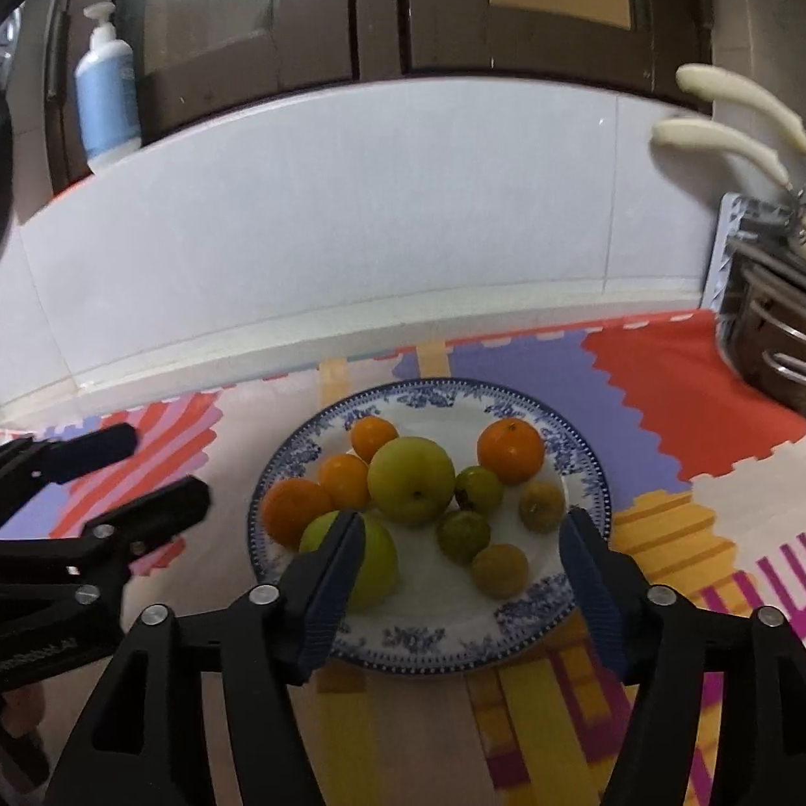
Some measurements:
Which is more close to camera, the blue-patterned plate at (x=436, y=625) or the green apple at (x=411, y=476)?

The blue-patterned plate is closer.

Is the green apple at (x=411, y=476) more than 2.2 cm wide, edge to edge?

Yes

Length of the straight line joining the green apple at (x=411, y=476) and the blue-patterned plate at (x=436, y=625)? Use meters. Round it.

They're about 0.08 m apart.

